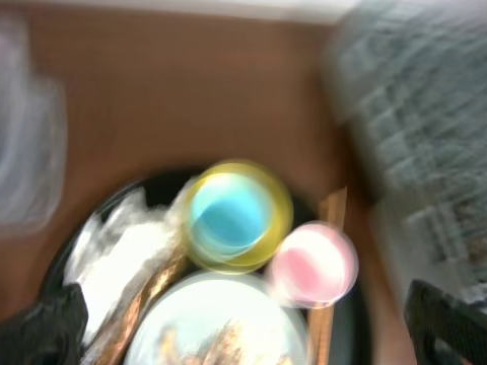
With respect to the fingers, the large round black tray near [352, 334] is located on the right.
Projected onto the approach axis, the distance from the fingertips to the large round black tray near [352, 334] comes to 19.9 cm.
